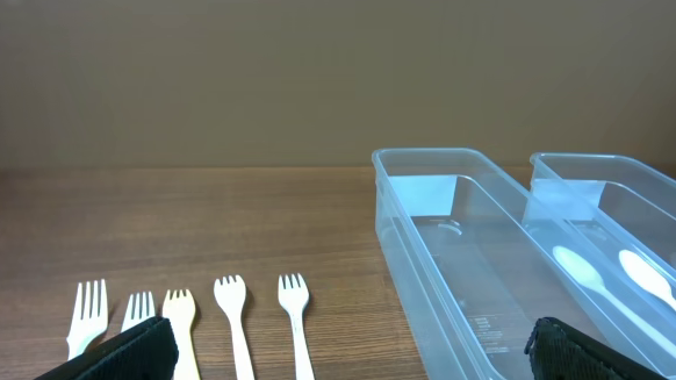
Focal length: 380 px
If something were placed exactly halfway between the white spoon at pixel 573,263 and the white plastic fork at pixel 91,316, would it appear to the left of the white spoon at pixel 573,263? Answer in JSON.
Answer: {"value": "yes"}
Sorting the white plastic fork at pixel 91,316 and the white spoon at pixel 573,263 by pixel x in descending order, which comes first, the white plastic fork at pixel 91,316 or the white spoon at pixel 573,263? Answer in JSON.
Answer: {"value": "the white spoon"}
